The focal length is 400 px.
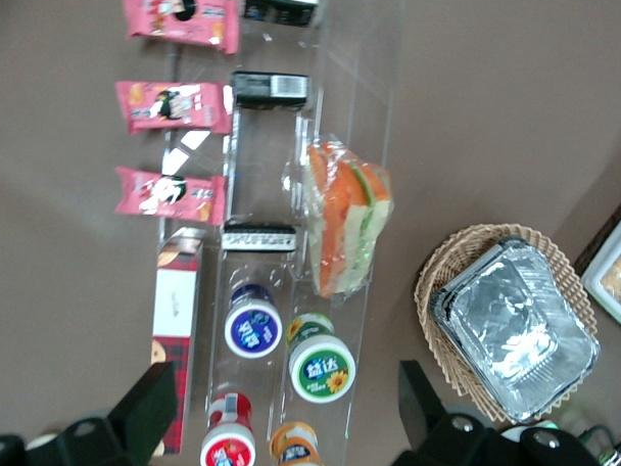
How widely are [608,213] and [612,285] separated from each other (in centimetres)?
11.4

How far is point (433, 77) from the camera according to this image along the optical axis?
53.7 centimetres

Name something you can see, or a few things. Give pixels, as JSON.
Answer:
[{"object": "clear rack", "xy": [265, 169]}]

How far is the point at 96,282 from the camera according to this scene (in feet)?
1.692

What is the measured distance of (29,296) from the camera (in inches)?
19.97

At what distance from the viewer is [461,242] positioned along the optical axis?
20.34 inches

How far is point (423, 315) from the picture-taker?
0.529m

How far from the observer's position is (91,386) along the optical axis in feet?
1.757

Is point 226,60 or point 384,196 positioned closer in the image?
point 384,196

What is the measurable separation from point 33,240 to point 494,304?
24.27 inches

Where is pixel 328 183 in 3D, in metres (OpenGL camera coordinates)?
(0.014, 0.039, -0.309)

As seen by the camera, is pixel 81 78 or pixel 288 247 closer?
pixel 288 247

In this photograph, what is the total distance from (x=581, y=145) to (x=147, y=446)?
684 millimetres

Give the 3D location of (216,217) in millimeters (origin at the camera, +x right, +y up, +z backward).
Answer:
(-113, 19, -474)

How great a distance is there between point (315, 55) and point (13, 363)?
1.853ft

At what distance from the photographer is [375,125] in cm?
53.6

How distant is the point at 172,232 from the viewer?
516mm
